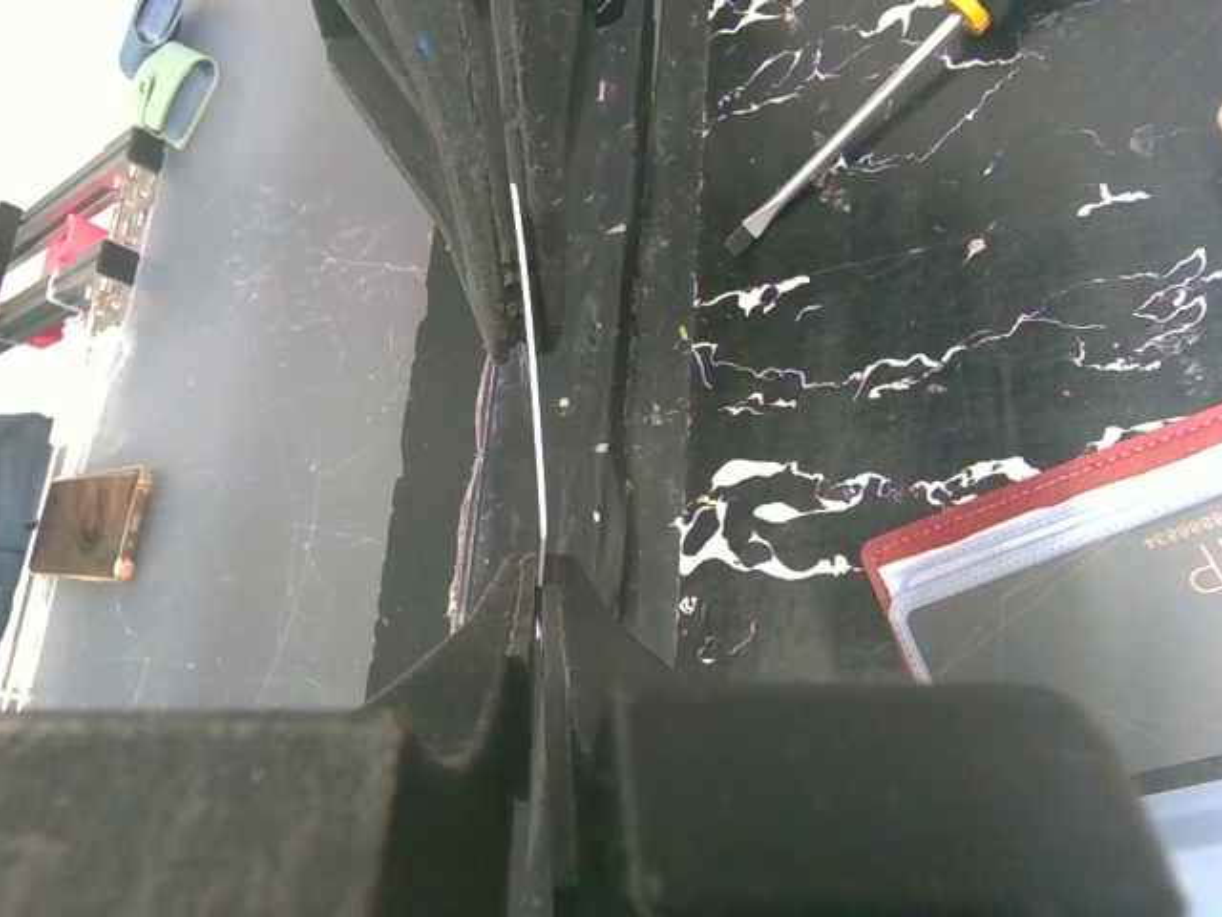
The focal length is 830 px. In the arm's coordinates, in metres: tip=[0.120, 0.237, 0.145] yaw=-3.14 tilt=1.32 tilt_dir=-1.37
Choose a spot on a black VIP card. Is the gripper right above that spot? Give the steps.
Black VIP card: pixel (1182, 621)
Where the gripper would land: (797, 654)
Offset right in the picture ≈ 0.095 m
Offset up in the picture ≈ -0.005 m (as if seen from straight overhead; perspective puts the point's pixel above the landing spot)
Picture right, in the arm's axes = (cos(yaw), sin(yaw)) = (cos(-3.14), sin(-3.14)) = (-1.000, -0.002)
Picture up, in the arm's axes = (-sin(yaw), cos(yaw)) = (0.002, -1.000)
Move = offset right · picture right + offset up · picture up = 0.095 · (-1.000, -0.002) + (-0.005) · (0.002, -1.000) = (-0.095, 0.005) m
Target = tip + move = (0.120, 0.237) + (-0.095, 0.005) = (0.025, 0.242) m
Distance to move = √((-0.095)² + 0.005²) = 0.095 m
Lined up (within 0.02 m)? 0.095 ≥ 0.02, so no
